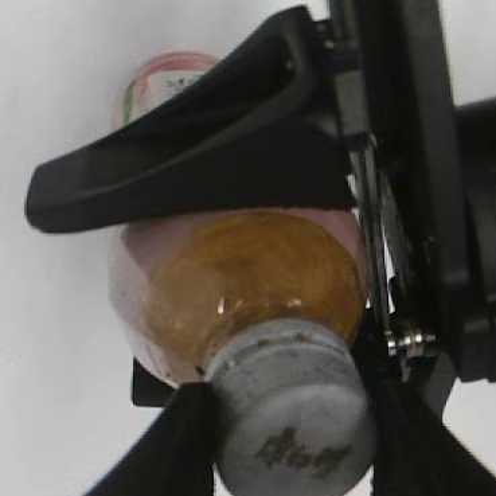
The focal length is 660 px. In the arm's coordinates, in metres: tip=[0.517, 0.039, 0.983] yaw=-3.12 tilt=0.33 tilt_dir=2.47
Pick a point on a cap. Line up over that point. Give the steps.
Cap: at (289, 430)
Going straight down, the gripper lands at: (298, 436)
Offset right in the picture ~ -0.005 m
Offset up in the picture ~ 0.013 m
Picture right, in the arm's axes = (cos(yaw), sin(yaw)) = (cos(-3.12), sin(-3.12)) = (-1.000, -0.022)
Picture up, in the arm's axes = (-sin(yaw), cos(yaw)) = (0.022, -1.000)
Move = offset right * picture right + offset up * picture up = -0.005 * (-1.000, -0.022) + 0.013 * (0.022, -1.000) = (0.005, -0.013) m
Target = tip + move = (0.517, 0.039) + (0.005, -0.013) = (0.522, 0.026) m
Distance to move = sqrt(0.005**2 + (-0.013)**2) = 0.014 m
Lined up before the move (within 0.02 m)? 0.014 < 0.02, so yes
